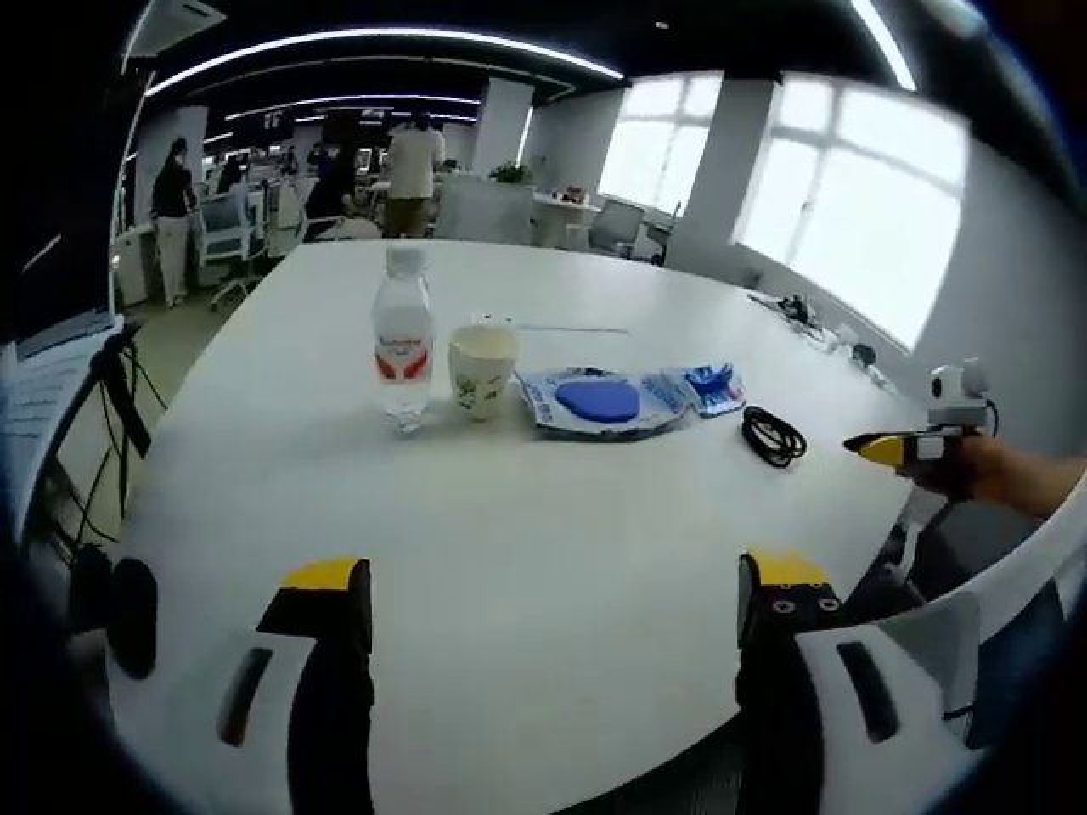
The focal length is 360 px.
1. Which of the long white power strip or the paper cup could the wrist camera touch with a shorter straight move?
the paper cup
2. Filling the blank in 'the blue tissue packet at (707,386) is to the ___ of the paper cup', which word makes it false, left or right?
left
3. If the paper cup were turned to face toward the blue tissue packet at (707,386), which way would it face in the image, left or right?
right
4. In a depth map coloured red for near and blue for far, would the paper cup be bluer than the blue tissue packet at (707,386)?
no
